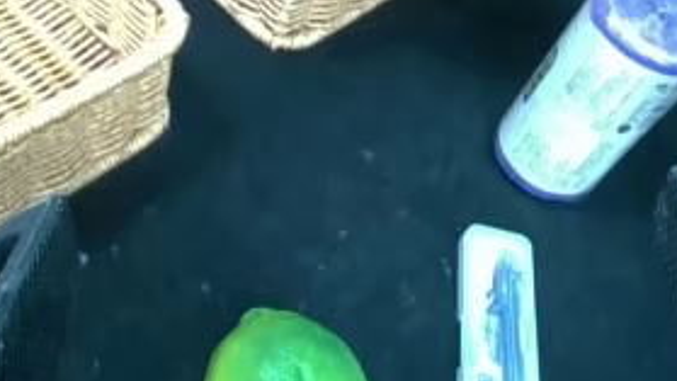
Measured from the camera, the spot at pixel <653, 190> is 47 cm away.
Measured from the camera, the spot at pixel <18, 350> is 9 cm away.
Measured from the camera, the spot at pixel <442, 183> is 43 cm away.
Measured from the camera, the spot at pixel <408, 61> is 47 cm away.
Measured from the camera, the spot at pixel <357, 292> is 38 cm away.
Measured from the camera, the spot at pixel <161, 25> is 35 cm away.
